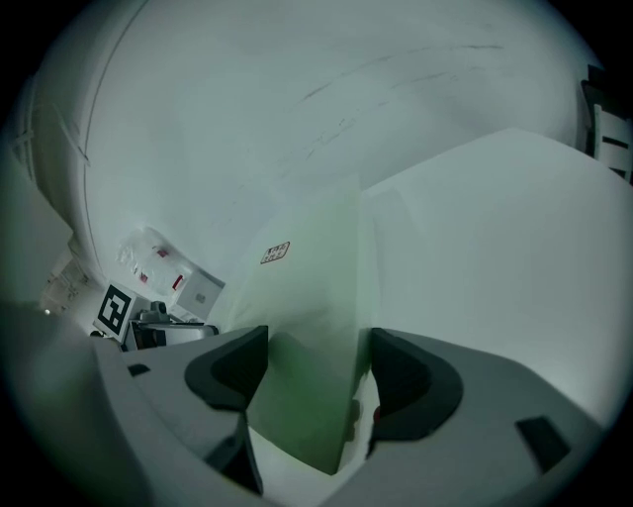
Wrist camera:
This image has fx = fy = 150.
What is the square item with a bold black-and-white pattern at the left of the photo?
A printed fiducial marker
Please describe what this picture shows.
A wide-angle view shows a gripper with dark-tipped jaws around a pale, greenish-white flat-sided object bearing a small red mark, above a white surface with a black-and-white marker and a clear plastic package to the left.
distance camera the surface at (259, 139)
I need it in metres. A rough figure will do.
0.43
